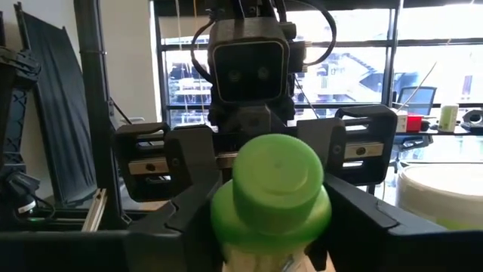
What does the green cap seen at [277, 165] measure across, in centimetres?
2.3
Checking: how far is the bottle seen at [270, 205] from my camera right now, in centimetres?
5.9
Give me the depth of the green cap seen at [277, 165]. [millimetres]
64
